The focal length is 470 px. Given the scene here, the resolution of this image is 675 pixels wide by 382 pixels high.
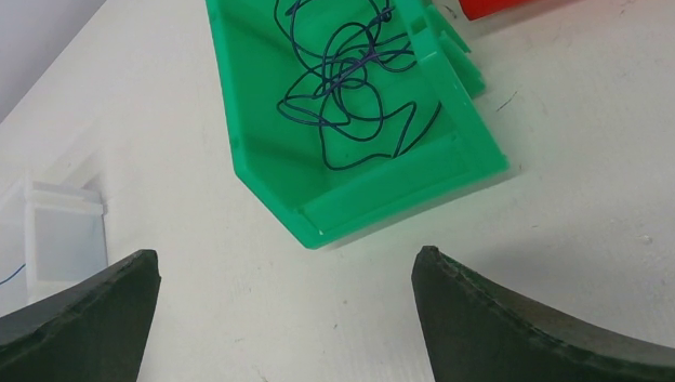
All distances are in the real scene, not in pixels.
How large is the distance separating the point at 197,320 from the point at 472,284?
11.80 inches

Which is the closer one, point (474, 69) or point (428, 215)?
point (474, 69)

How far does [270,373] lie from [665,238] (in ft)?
0.770

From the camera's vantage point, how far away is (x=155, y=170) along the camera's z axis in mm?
429

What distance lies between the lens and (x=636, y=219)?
0.711 feet

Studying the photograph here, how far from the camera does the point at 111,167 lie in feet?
1.565

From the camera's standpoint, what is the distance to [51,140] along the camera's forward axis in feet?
1.892

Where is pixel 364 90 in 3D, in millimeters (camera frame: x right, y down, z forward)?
(16, -64, 305)

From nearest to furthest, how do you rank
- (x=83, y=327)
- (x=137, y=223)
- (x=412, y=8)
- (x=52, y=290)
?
1. (x=83, y=327)
2. (x=412, y=8)
3. (x=52, y=290)
4. (x=137, y=223)

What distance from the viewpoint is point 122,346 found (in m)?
0.111

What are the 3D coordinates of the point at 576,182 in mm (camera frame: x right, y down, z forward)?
(112, -4, 232)

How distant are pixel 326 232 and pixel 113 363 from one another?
170 millimetres

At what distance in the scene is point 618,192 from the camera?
0.222m

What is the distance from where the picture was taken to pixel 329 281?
29.9 centimetres

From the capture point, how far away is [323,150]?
1.026ft

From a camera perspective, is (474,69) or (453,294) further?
(474,69)

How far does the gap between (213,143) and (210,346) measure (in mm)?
165

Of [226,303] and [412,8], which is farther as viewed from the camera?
[226,303]

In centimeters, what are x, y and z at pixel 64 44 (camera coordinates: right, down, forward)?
(-37.4, -20.0, 60.6)

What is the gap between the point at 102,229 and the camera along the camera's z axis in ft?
1.506

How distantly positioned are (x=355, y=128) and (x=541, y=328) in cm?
22.8

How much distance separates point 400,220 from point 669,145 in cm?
12.9

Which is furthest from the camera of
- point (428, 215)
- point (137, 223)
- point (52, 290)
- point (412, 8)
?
point (137, 223)
